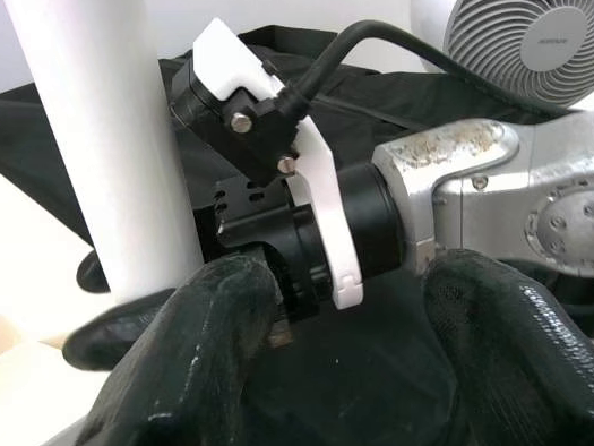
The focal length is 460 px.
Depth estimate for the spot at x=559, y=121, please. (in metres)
Close to 0.182 metres.
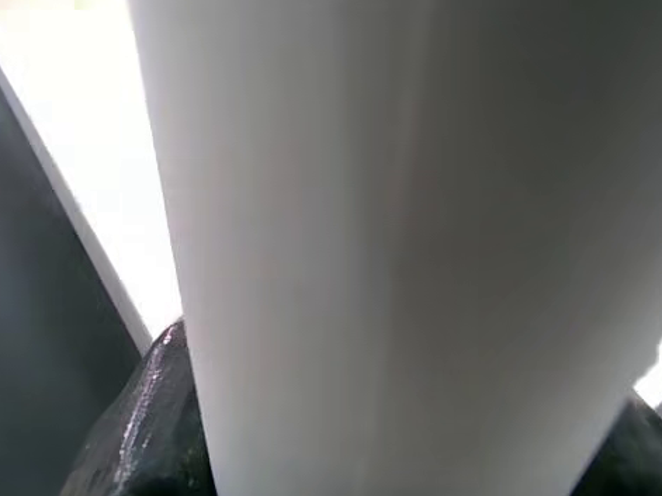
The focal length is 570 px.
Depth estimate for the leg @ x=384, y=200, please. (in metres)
Close to 0.045 metres.
